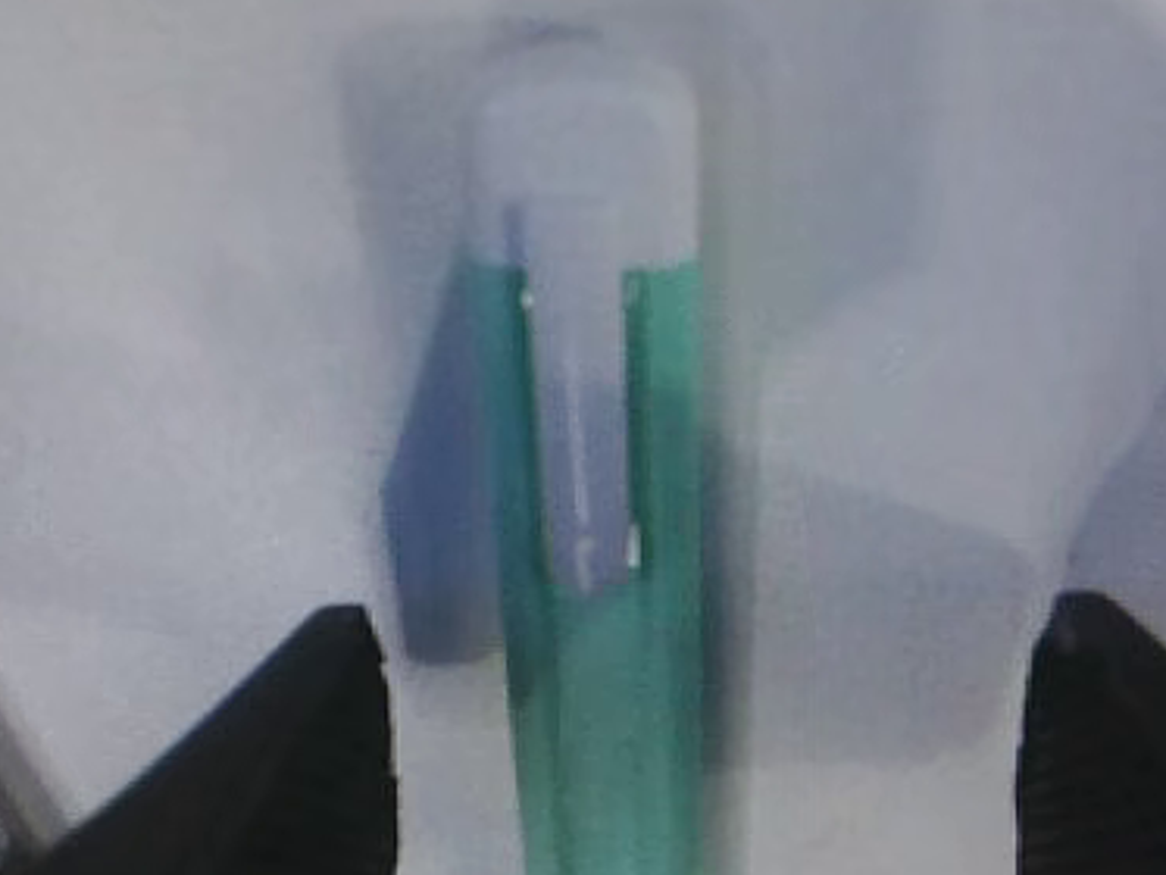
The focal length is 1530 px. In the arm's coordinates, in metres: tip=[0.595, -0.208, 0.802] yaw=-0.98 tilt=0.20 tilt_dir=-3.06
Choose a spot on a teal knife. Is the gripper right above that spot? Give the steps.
Teal knife: pixel (604, 764)
Where the gripper would land: (693, 646)
Error right in the image ≈ -0.006 m
Error up in the image ≈ -0.007 m
Image right, in the arm's axes = (cos(yaw), sin(yaw)) = (cos(-0.98), sin(-0.98)) = (0.557, -0.830)
Image up, in the arm's axes = (-sin(yaw), cos(yaw)) = (0.830, 0.557)
Move = error right × image right + error up × image up = -0.006 × (0.557, -0.830) + (-0.007) × (0.830, 0.557) = (-0.009, 0.001) m
Target = tip + move = (0.595, -0.208) + (-0.009, 0.001) = (0.586, -0.207) m
Distance to move = √((-0.009)² + 0.001²) = 0.009 m
Lined up (within 0.02 m)? 0.009 < 0.02, so yes
